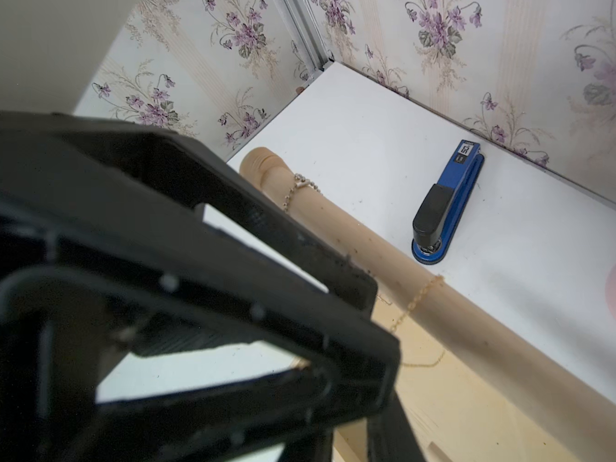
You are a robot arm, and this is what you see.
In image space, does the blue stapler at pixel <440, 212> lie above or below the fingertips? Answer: In the 2D image, the blue stapler at pixel <440, 212> is above the fingertips.
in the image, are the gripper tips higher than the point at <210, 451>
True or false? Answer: True.
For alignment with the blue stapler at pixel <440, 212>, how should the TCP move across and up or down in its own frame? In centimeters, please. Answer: Go 10.2 cm to the right and 7.7 cm down.
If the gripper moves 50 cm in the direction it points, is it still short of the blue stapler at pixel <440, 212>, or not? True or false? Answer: false
